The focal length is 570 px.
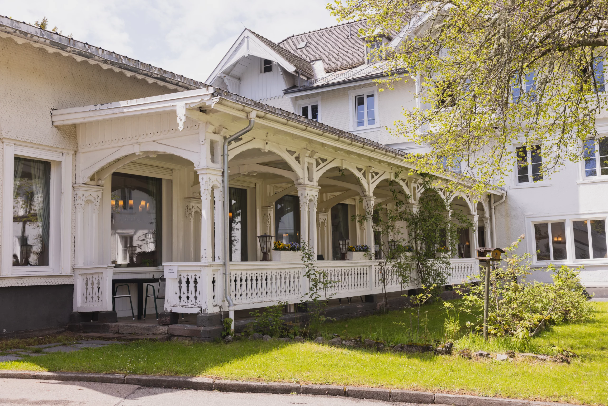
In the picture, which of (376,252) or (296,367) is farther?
(376,252)

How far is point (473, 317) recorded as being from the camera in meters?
12.0

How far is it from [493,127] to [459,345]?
22.3ft

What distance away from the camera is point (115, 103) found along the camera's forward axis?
9125mm

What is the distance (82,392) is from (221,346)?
2.39 metres

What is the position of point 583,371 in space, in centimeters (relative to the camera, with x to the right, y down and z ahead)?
(314, 189, 644)

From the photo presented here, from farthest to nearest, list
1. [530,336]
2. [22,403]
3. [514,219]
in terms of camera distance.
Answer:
[514,219] → [530,336] → [22,403]

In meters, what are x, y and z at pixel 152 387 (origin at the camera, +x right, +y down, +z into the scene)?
(-1.63, 1.99, 6.18)

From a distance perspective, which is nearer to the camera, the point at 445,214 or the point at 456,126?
the point at 456,126

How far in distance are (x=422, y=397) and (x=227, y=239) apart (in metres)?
4.43

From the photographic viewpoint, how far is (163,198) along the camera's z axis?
482 inches

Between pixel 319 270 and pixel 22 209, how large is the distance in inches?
212

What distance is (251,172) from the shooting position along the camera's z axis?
12.0m

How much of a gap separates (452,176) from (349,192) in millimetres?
3175

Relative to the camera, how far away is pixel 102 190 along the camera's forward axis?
10.6 metres

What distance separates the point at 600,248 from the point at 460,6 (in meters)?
11.7

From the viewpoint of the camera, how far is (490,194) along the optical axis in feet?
64.1

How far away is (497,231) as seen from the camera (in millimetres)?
20438

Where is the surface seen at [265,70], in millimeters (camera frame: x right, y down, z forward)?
(-1501, -5169, 22266)

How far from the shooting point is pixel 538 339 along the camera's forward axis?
8.68m

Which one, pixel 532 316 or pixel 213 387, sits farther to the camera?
pixel 532 316

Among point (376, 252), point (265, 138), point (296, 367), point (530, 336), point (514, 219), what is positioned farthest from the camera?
point (514, 219)

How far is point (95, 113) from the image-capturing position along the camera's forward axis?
9.43m
